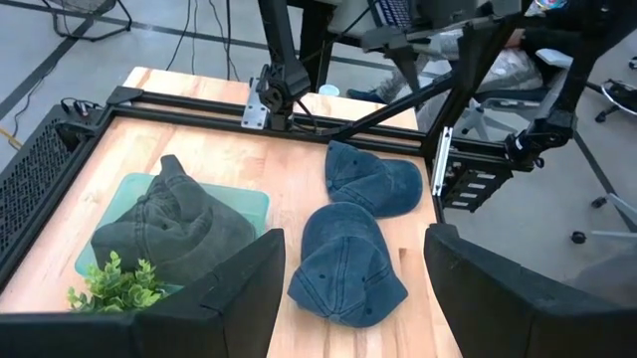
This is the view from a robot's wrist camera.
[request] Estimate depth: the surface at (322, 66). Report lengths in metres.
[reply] ~1.139m
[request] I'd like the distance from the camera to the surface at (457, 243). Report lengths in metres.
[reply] ~0.090m
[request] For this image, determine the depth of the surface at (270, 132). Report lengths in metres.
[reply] ~0.752m
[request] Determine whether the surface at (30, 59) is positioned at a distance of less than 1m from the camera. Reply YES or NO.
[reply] NO
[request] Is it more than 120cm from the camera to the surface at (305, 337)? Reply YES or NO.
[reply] NO
